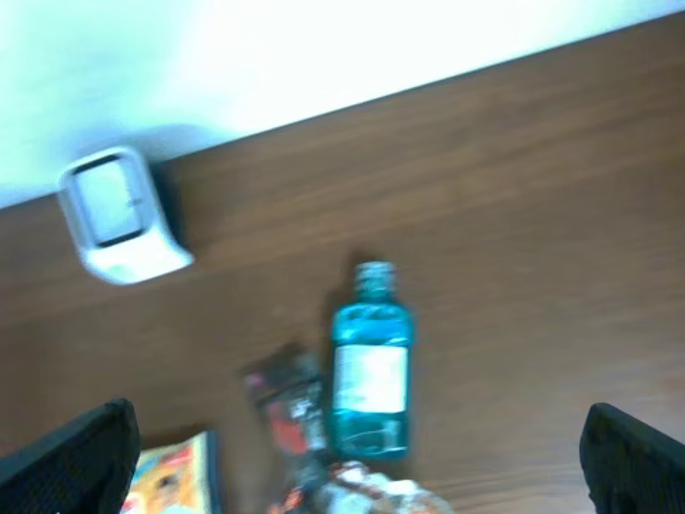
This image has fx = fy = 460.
* **gripper translation to the snack bag at (173,483):** Left: 17.4 cm, down: 30.0 cm, forward: 22.9 cm.
* **lateral correction for the white barcode scanner at (129,249):** Left: 23.2 cm.
* **the white barcode scanner at (129,249) camera depth:** 46.3 cm.
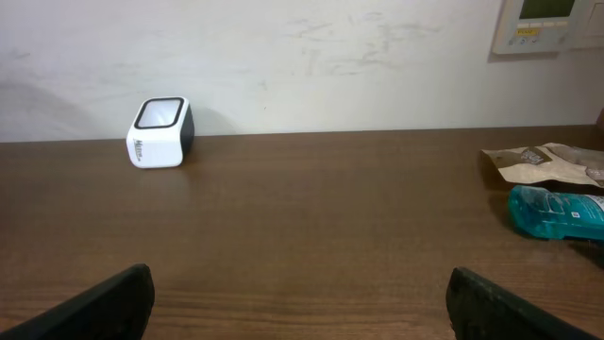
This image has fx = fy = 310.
* **lateral correction for the bottle at (554,215):** Right: 27.0 cm.
* **the bottle at (554,215) camera depth:** 32.2 cm.
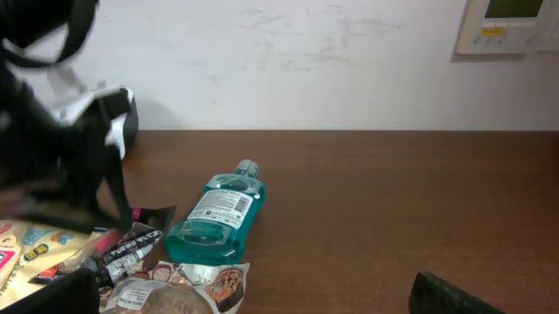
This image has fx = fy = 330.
* **lateral correction for the packet at (172,308):** Left: 6.2 cm.
* **the packet at (172,308) camera depth:** 24.4 cm.
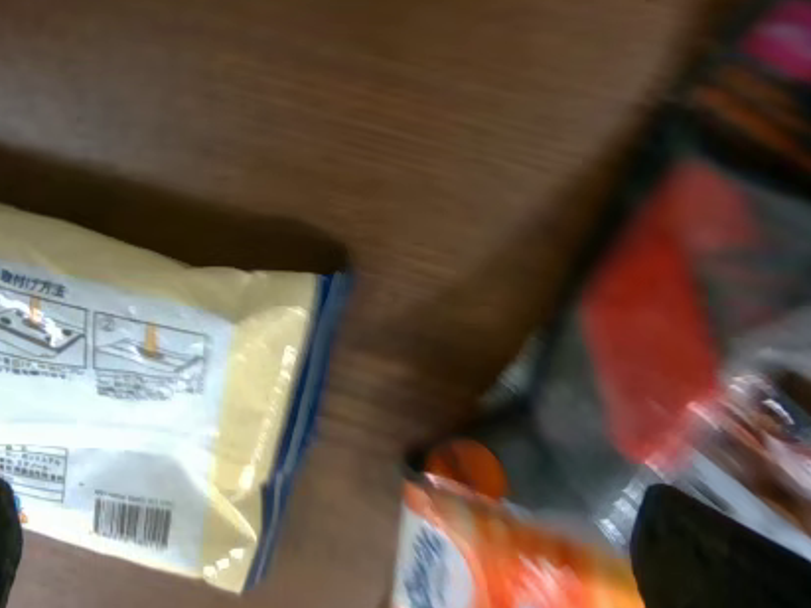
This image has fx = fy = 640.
* **lateral correction for the orange packet at (498,577):** Right: 4.5 cm.
* **the orange packet at (498,577) camera depth:** 16.5 cm.
